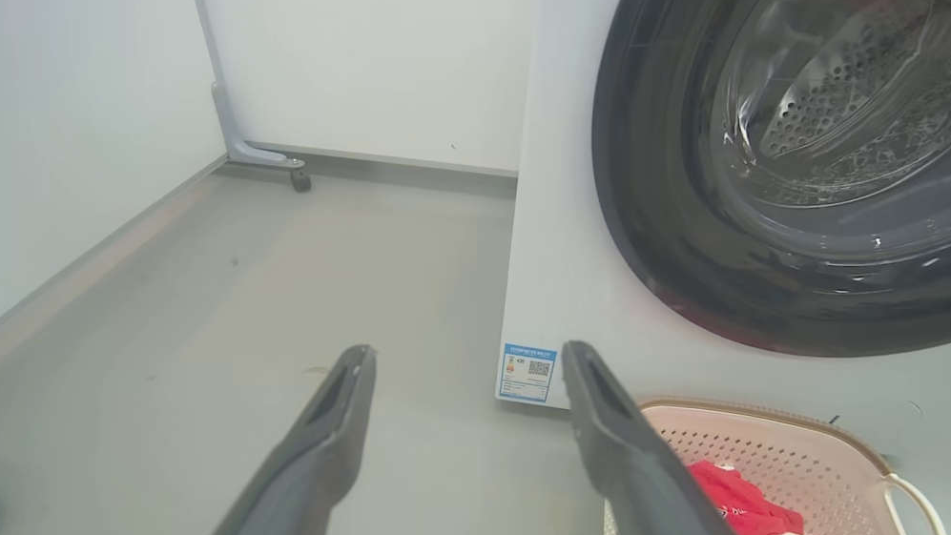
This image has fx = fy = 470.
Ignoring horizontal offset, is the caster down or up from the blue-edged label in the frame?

up

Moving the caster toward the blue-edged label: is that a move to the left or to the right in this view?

right

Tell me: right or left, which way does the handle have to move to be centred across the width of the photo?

left

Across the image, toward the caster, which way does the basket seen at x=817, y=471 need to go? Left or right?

left

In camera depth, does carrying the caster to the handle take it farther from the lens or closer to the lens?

closer

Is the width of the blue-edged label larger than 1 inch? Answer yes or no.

Yes.

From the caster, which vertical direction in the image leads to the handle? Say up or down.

down

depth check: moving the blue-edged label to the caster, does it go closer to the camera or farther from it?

farther

